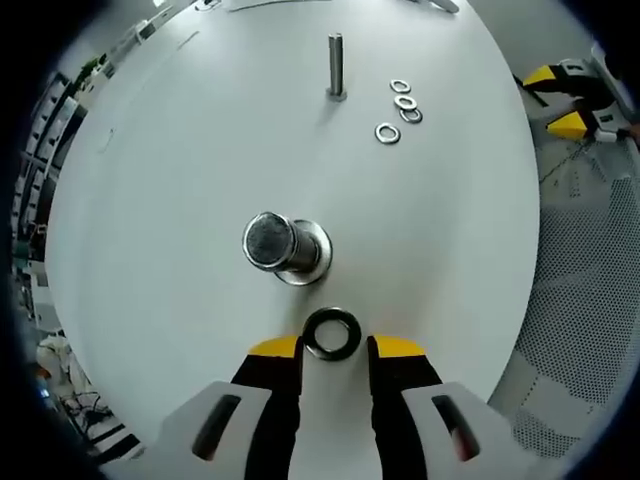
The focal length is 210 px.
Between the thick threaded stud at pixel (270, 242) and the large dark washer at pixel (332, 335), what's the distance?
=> 0.086 m
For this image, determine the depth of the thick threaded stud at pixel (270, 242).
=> 0.065 m
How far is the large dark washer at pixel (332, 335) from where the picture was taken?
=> 0.125 m
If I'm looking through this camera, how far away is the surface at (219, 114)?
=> 0.147 m
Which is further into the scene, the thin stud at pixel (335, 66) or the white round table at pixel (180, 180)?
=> The white round table
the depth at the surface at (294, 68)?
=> 0.150 m
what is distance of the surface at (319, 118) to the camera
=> 0.142 m
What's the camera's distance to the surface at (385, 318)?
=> 0.125 m
